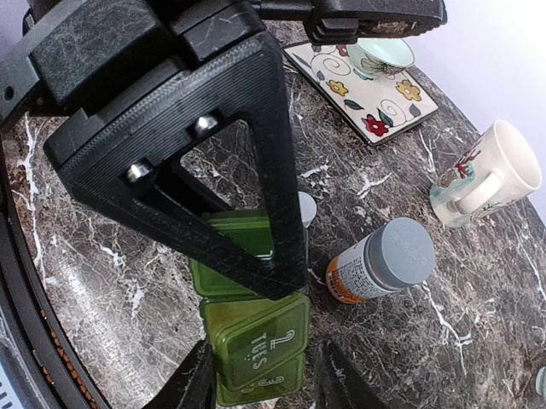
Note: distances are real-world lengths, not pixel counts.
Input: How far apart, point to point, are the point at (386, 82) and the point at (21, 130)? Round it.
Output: Just about 0.55 m.
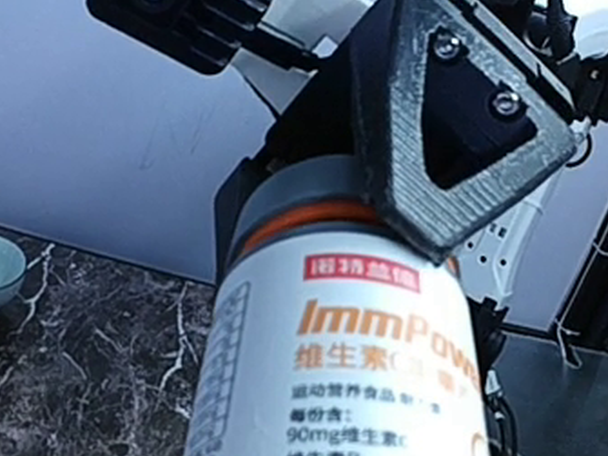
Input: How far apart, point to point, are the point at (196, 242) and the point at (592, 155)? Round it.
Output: Just about 0.53 m.
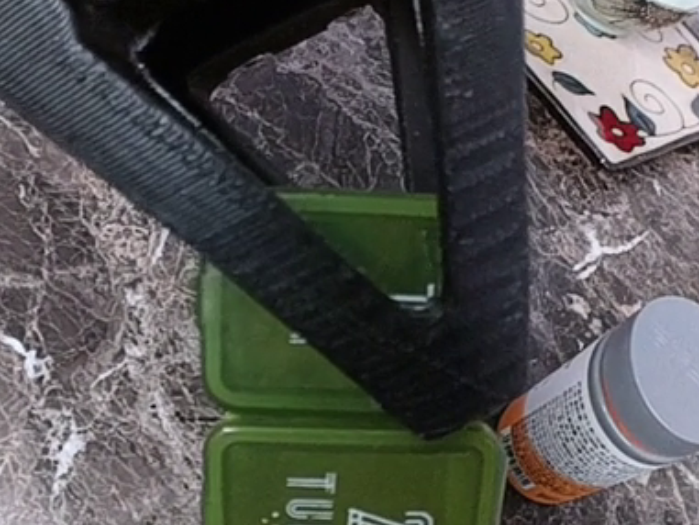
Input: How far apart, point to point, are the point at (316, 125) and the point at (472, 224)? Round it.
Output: Just about 0.28 m.
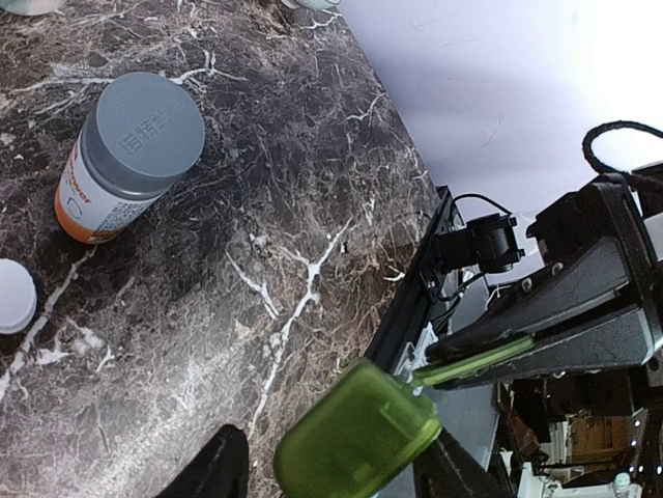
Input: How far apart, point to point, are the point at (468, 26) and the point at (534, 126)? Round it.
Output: Just about 0.23 m.
